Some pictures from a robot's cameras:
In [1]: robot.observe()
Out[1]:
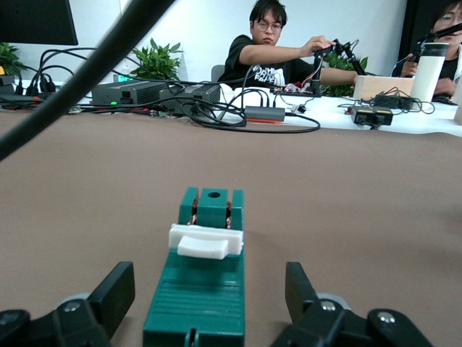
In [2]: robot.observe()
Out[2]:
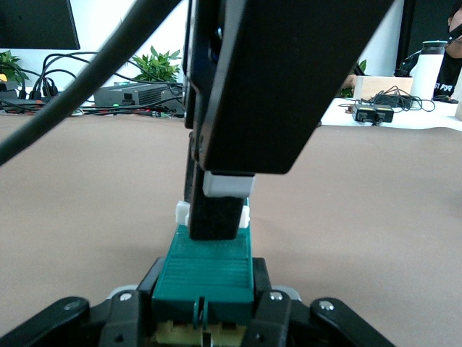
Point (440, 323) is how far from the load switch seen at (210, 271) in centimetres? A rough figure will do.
12 cm
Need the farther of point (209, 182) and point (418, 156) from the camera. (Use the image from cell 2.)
point (418, 156)
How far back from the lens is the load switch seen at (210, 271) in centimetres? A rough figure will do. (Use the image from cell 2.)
13 cm
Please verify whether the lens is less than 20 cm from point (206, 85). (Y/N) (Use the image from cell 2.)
Y
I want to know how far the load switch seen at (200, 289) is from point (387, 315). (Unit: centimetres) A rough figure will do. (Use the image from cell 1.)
8 cm
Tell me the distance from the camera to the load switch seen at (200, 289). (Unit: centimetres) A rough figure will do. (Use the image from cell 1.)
14 cm
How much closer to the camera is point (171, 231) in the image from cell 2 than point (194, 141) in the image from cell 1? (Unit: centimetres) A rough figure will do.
26 cm
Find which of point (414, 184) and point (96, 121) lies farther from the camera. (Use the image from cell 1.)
point (96, 121)
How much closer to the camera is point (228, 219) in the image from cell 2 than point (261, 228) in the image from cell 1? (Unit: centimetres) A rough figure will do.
10 cm
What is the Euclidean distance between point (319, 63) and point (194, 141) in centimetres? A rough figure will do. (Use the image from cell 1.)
89 cm
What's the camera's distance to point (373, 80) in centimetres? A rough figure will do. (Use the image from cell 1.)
114 cm
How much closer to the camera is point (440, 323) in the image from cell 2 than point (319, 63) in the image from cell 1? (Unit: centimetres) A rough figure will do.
101 cm
